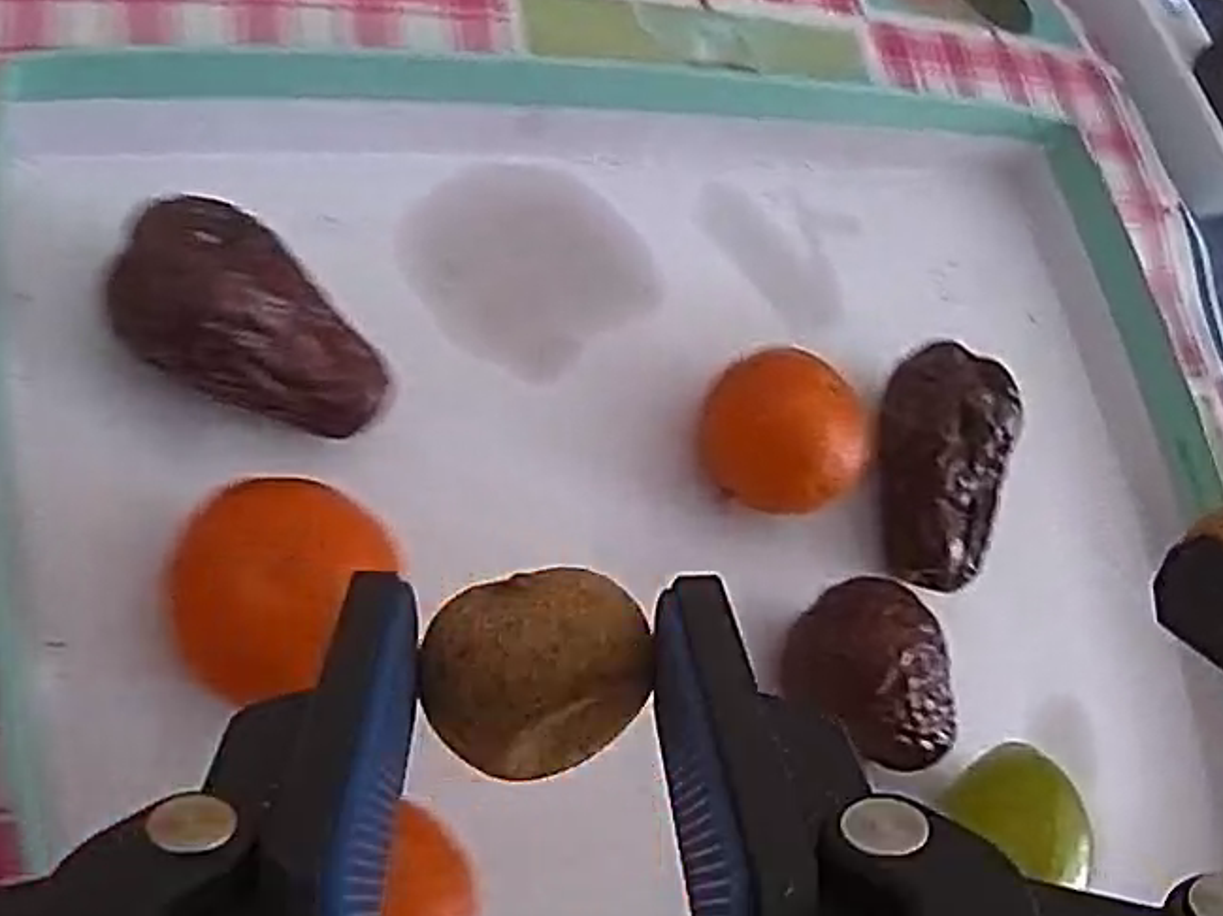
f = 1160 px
### Poking the orange seen at (266, 558) so it moves away from the image's vertical centre line: right or left side?
Right

### Which way do you tap the small brown walnut-like fruit seen at (862, 653), right or left in this view, to close the gap between it and the wrinkled dark fruit seen at (213, 304)?
Left

### Sweeping a sheet leftward across the whole view, which ends up covered first: the orange seen at (266, 558) or the small brown walnut-like fruit seen at (862, 653)?
The small brown walnut-like fruit

